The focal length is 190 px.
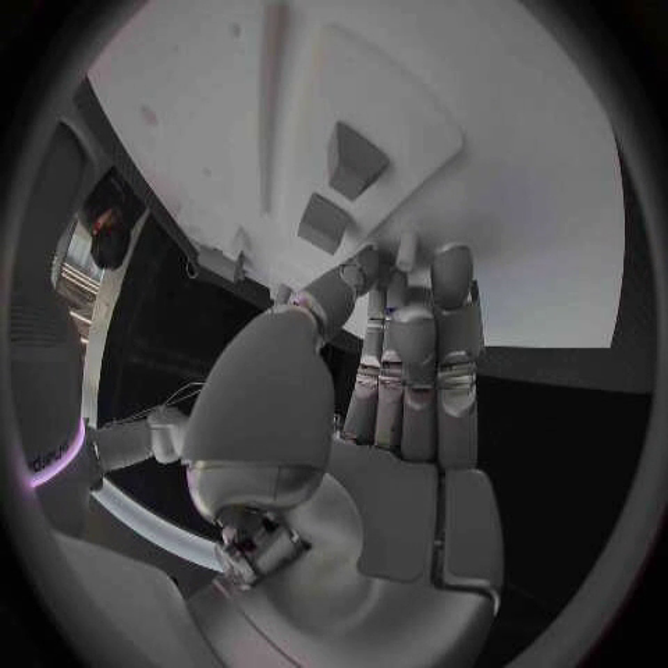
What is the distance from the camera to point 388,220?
9.2 centimetres

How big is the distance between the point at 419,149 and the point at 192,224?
224 millimetres

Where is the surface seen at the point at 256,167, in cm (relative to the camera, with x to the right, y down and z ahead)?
(-4.2, -6.9, 7.9)

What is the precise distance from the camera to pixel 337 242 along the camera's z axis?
3.32 inches

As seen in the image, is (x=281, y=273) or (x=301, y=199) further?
(x=281, y=273)

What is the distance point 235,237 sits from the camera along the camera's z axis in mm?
160

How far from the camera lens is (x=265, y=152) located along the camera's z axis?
0.241 ft

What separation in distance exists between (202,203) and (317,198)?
4.82 inches

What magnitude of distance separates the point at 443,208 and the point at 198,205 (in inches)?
7.41

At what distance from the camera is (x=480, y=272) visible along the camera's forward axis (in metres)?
0.090

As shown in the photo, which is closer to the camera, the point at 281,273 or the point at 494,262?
the point at 494,262

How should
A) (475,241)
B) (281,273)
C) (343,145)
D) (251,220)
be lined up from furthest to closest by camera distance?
(281,273)
(251,220)
(475,241)
(343,145)

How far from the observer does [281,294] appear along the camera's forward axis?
0.716ft

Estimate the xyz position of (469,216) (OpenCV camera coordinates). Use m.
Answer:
(0.058, -0.041, 0.066)

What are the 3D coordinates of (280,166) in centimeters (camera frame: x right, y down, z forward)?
(-3.1, -7.2, 8.5)

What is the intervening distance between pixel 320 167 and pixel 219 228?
14.7 centimetres

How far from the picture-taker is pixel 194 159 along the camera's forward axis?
0.264ft

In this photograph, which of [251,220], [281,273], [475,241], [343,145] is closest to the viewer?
[343,145]

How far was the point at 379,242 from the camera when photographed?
111 millimetres

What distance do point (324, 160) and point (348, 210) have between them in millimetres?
24

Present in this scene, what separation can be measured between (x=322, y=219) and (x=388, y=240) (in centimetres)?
4.4

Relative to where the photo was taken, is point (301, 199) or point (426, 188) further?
point (301, 199)

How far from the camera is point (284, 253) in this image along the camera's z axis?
174 mm
